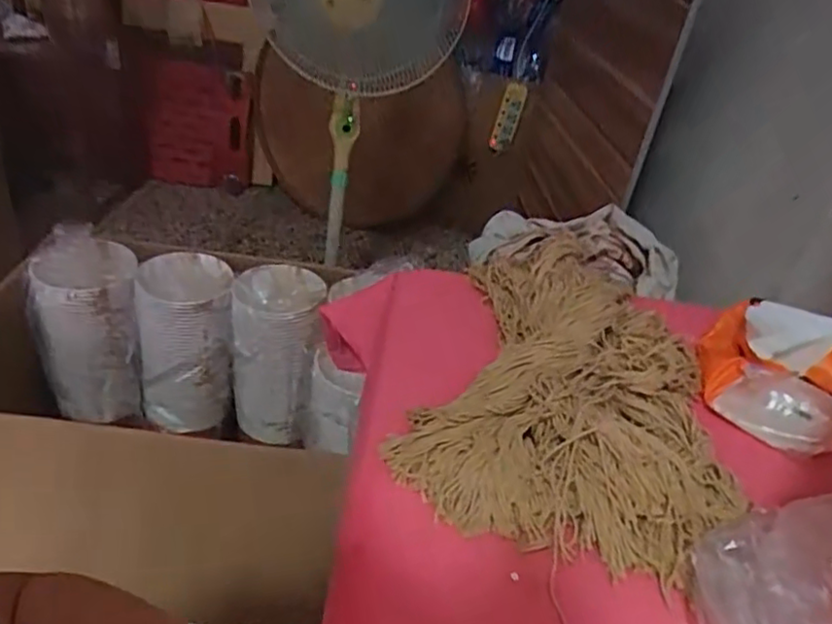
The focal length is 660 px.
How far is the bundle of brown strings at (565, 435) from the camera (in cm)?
53.2
